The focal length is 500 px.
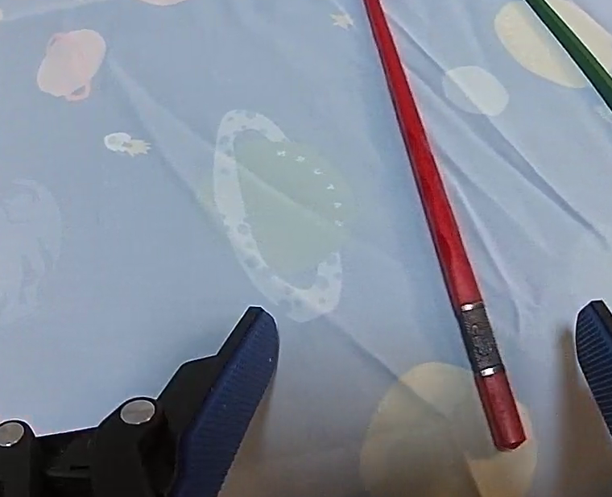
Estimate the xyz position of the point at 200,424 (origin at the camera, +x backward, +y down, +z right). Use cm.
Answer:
(-8.4, 3.1, -2.0)

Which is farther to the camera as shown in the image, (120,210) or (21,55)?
(21,55)

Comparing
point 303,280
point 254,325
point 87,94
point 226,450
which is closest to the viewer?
point 226,450

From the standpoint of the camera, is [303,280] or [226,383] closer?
[226,383]

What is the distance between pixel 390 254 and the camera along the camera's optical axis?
137 mm

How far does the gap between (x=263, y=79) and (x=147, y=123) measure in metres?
0.044

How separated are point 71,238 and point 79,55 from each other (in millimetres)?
85

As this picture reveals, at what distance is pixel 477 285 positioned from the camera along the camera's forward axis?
131mm

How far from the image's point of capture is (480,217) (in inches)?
5.45

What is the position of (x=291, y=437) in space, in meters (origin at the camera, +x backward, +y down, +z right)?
(-0.120, 0.048, -0.005)

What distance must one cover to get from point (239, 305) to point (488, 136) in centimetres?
9.4

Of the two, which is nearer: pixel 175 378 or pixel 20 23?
pixel 175 378

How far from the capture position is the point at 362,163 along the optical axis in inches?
5.91

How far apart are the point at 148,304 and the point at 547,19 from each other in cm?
18.4

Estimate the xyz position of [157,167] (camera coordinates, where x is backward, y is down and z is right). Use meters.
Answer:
(-0.157, -0.025, -0.050)

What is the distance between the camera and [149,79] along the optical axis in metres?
0.173

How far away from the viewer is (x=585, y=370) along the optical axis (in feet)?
0.347

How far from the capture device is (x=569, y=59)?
0.162m

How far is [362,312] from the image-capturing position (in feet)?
0.431

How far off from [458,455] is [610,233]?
0.269 feet

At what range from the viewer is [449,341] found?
12.5 centimetres

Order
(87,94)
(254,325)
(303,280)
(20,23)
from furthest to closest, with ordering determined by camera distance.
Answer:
(20,23)
(87,94)
(303,280)
(254,325)

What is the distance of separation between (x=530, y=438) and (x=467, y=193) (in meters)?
0.074
